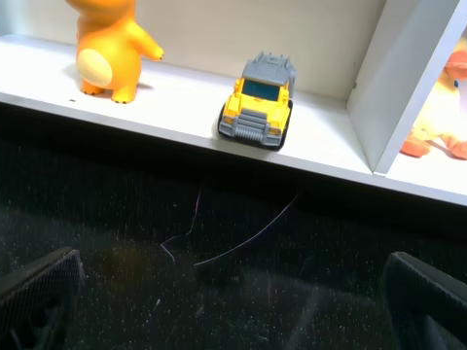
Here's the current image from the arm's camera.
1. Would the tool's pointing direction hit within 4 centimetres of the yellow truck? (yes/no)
Yes.
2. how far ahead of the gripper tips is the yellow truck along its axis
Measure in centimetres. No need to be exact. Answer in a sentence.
The yellow truck is 20 centimetres ahead.
